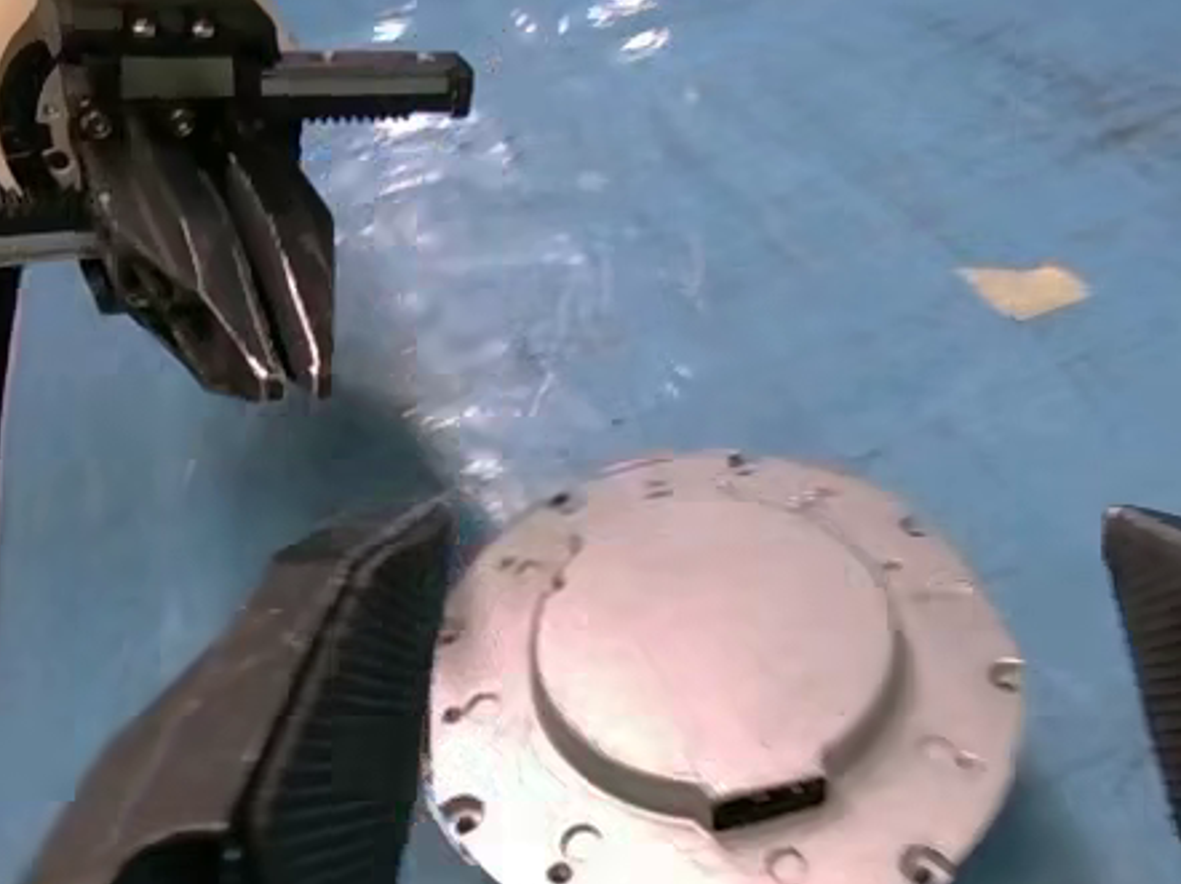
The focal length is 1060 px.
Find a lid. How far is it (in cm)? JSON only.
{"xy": [720, 642], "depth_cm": 16.0}
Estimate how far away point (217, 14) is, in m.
0.189
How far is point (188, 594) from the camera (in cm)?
25.7
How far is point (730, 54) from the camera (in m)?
0.406
